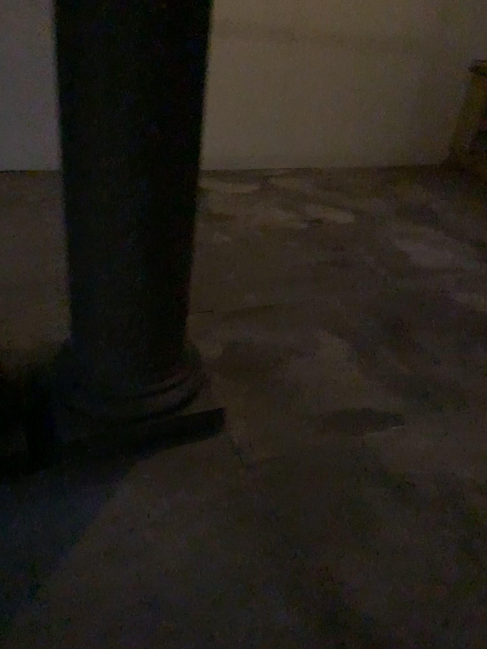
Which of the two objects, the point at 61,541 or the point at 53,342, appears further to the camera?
the point at 53,342

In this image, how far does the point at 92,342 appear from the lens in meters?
1.85

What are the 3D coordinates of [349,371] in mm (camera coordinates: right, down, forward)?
(481, 210, 2514)

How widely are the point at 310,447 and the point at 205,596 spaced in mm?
709

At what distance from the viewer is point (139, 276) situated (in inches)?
67.3

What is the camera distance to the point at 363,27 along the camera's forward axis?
468 centimetres

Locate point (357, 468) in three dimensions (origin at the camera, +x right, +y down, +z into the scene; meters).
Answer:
(0.41, 0.52, 2.01)

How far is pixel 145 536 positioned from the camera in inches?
65.7

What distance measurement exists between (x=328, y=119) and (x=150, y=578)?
4.32 m

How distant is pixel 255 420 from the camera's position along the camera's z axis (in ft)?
7.00

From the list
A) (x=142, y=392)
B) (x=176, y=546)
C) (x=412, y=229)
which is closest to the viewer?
(x=176, y=546)

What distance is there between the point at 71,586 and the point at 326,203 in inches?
138

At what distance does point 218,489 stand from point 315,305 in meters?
1.38

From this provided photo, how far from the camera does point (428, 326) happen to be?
293 centimetres

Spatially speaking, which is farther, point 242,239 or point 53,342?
point 242,239

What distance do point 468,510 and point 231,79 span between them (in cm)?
368

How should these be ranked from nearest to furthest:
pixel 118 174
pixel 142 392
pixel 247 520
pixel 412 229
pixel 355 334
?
pixel 118 174 → pixel 247 520 → pixel 142 392 → pixel 355 334 → pixel 412 229

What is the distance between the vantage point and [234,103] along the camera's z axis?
4479 mm

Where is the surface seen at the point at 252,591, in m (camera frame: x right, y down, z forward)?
(0.03, 0.75, 1.56)

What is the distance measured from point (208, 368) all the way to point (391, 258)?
1.81 meters

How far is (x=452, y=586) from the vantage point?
64.6 inches

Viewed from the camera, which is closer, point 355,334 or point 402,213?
point 355,334

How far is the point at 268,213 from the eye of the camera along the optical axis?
404cm
